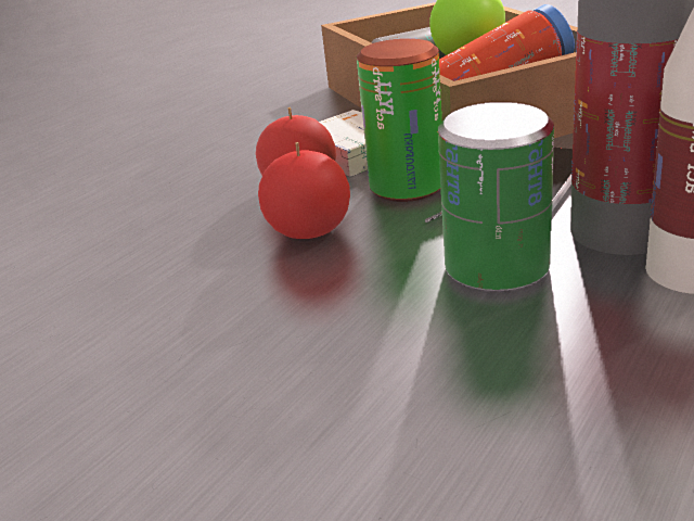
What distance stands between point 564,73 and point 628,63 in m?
0.244

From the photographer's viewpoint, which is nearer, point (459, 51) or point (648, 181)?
point (648, 181)

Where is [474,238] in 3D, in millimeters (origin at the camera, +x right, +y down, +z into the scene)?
(83, -14, 513)

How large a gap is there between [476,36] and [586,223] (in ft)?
1.027

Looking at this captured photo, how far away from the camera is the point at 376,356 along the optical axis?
48.5 centimetres

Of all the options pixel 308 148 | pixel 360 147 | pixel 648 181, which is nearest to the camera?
pixel 648 181

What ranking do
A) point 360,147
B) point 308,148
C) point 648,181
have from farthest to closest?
1. point 360,147
2. point 308,148
3. point 648,181

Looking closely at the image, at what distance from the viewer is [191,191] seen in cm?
73.4

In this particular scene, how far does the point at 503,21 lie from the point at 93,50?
712 mm

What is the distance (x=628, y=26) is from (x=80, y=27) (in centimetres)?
115.9

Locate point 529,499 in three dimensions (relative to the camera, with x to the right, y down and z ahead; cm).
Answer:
(8.7, 11.3, 37.4)

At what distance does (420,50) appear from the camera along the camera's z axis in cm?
62.1

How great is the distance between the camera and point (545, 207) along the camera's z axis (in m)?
0.510

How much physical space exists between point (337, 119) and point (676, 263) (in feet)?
1.264

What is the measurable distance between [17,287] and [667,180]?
0.470 meters

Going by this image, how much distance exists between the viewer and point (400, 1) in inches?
53.05

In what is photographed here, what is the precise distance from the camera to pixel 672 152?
0.473m

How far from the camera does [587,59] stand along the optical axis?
1.677 feet

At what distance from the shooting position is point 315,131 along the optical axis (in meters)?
0.675

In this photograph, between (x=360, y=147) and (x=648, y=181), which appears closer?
(x=648, y=181)

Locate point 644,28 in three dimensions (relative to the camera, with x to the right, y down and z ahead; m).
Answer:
(0.182, -0.141, 0.478)

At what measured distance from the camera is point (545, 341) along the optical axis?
1.572ft

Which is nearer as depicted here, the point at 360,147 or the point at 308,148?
the point at 308,148
